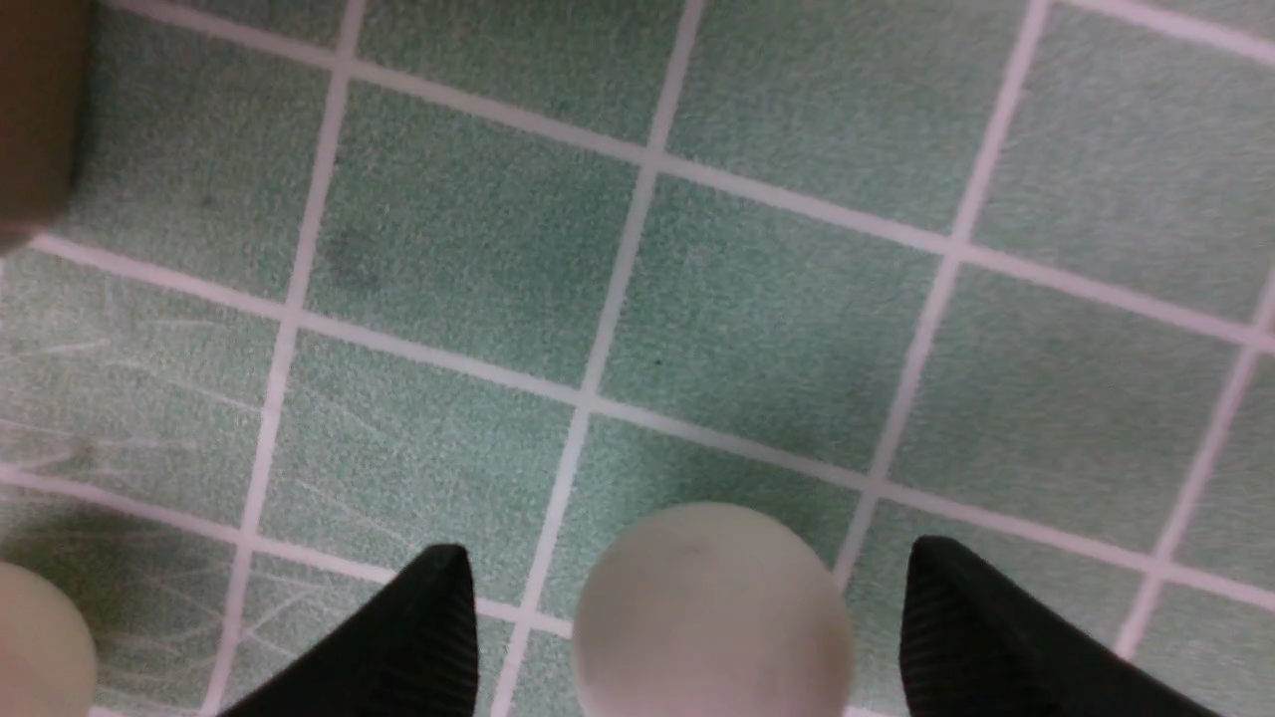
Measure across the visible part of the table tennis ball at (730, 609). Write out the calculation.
Actual span ≈ 3.7 cm
Edges: (577, 609), (846, 609)
Apparent span = 846 − 577 = 269 px
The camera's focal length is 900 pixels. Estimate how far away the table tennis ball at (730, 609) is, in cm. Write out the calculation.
Depth = focal length × actual span ÷ apparent span = 900 × 3.7 ÷ 269 = 12.4 cm
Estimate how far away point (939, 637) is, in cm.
10.4
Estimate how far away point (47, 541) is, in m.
0.151
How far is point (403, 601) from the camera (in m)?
0.097
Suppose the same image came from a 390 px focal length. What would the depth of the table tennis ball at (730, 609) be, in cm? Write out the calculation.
Depth = focal length × actual span ÷ apparent span = 390 × 3.7 ÷ 269 = 5.4 cm
